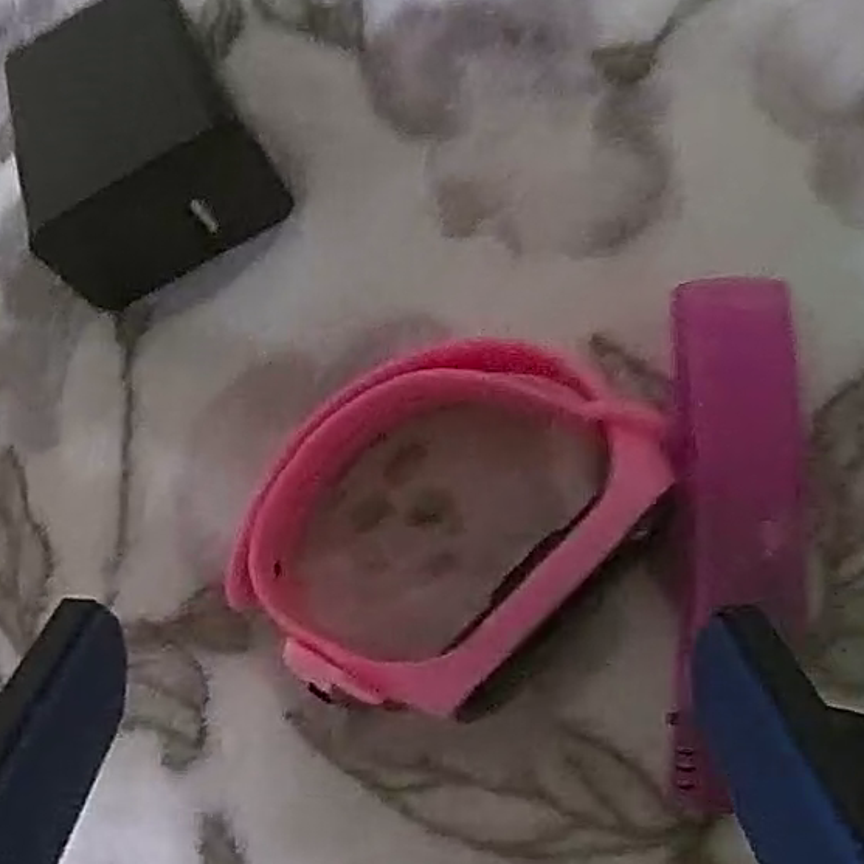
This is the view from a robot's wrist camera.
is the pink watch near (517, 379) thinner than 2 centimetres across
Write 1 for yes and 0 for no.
0
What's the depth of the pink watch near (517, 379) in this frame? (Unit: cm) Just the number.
14.1
